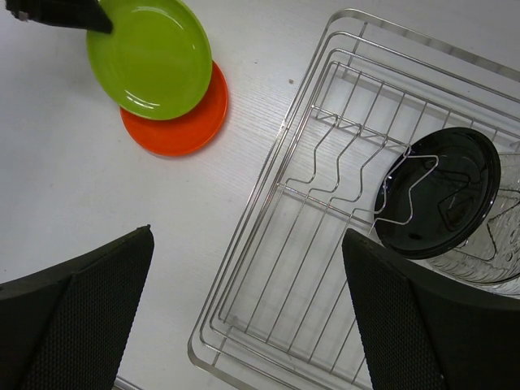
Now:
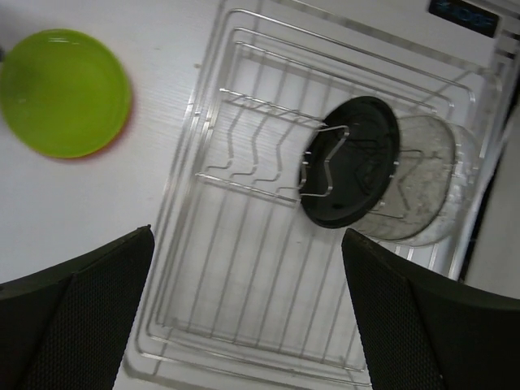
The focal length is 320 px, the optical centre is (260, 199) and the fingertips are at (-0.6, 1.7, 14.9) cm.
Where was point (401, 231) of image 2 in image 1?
[485, 275]
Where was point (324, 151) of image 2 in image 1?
[409, 179]
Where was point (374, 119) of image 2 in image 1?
[470, 152]
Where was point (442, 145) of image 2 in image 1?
out of view
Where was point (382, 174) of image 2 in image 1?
[473, 212]
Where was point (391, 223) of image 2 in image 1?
[473, 263]
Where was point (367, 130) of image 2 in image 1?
[457, 162]
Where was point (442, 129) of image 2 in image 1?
out of view
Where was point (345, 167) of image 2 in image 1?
[427, 198]
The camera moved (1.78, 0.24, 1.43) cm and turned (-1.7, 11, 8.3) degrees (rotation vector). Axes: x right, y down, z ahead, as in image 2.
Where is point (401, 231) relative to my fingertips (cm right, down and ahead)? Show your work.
In image 1: (485, 275)
Lens distortion: small
Without the rotation = (485, 275) rotated by (1.7, -11, -8.3) degrees = (409, 232)
Disparity in x = 409 - 401 = 8 px, too small to triangulate
Estimated depth ~ 33.2 cm
Right of the camera ~ 14.8 cm
Down from the camera ~ 3.4 cm
From the fingertips = (right, down, depth) - fingertips = (14.8, 3.4, 33.2) - (-0.6, 1.7, 14.9) = (15.4, 1.7, 18.3) cm
Would the fingertips close on that exact spot? no
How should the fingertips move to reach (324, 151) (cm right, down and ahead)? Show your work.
In image 1: (409, 179)
Lens distortion: small, but there's too little parallax to triangulate reliably
Estimated depth ~ 38.0 cm
Right of the camera = (x - centre x) * depth / focal length = (324 - 260) * 38.0 / 320 = 7.6 cm
Down from the camera = (y - centre y) * depth / focal length = (151 - 199) * 38.0 / 320 = -5.7 cm
From the fingertips = (right, down, depth) - fingertips = (7.6, -5.7, 38.0) - (-0.6, 1.7, 14.9) = (8.2, -7.4, 23.1) cm
Would the fingertips close on that exact spot? no
